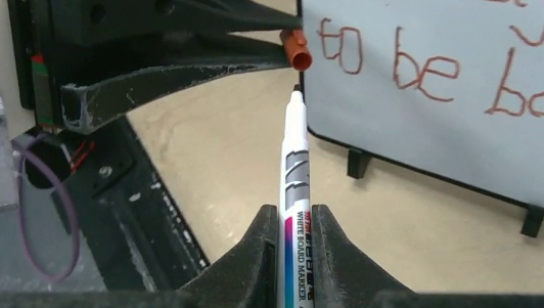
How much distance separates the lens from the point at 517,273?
35.7 cm

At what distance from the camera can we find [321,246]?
0.101 metres

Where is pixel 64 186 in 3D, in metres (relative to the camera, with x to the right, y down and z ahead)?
(-0.253, 0.041, 0.559)

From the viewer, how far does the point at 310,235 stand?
0.365ft

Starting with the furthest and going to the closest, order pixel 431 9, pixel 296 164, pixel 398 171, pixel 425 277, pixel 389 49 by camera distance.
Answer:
pixel 398 171 → pixel 425 277 → pixel 389 49 → pixel 431 9 → pixel 296 164

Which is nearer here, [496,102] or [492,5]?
[492,5]

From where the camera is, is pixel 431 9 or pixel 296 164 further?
pixel 431 9

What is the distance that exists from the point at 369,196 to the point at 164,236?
0.744 ft

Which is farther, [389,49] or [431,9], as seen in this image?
[389,49]

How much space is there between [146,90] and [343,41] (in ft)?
0.663

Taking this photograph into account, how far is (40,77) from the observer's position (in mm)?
178

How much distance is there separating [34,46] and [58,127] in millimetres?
33

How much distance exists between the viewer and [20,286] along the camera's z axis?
536mm

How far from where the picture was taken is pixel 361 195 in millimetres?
427

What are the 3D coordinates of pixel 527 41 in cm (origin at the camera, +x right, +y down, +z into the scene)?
(16.6, -7.3, 27.9)

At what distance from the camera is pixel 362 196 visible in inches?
16.80

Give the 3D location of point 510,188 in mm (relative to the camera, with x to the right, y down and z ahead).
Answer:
(193, 28, 345)

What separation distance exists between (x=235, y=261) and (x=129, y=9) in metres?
0.127

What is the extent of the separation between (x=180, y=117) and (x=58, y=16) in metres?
0.373

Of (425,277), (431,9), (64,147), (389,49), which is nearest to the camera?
(431,9)

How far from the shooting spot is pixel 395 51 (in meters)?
0.338

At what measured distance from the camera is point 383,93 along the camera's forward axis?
364mm

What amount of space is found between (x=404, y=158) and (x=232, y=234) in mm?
188
